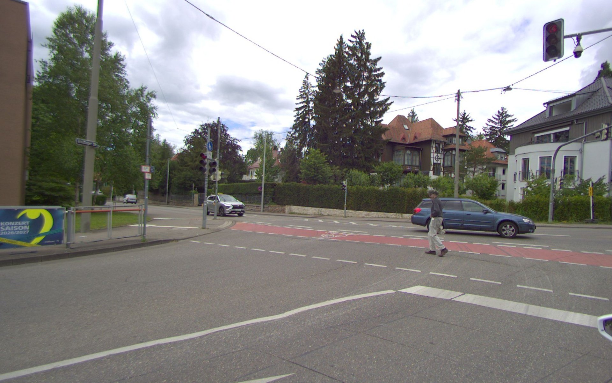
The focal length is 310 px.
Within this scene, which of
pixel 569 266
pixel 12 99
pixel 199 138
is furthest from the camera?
pixel 199 138

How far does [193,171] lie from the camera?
53344 mm

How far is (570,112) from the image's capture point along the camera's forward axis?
3154 centimetres

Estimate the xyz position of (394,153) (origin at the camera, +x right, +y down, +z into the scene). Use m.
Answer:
(14.98, -6.67, 54.85)

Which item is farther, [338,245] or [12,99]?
[12,99]

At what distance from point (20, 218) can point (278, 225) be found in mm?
8762

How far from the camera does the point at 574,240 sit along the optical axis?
35.3 ft

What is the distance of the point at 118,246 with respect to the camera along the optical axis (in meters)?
8.52

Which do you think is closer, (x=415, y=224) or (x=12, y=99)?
(x=415, y=224)

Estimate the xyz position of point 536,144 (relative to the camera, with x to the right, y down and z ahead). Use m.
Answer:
(23.80, -4.99, 32.77)

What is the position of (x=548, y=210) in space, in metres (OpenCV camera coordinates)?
(17.60, 1.14, 23.01)

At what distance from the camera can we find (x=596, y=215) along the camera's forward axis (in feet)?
76.9

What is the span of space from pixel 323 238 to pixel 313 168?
25.0m

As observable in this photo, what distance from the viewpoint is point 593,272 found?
20.4 ft

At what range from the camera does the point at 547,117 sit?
3429 cm

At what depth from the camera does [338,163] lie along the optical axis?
44.5 meters

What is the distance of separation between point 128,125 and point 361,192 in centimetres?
1971

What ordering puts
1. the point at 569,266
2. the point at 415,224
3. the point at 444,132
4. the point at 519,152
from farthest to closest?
the point at 444,132, the point at 519,152, the point at 415,224, the point at 569,266

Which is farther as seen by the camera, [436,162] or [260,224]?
[436,162]

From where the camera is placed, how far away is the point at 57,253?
24.6ft

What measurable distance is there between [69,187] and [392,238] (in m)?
24.3

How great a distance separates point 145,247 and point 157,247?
0.97ft

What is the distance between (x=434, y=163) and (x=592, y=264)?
4821cm
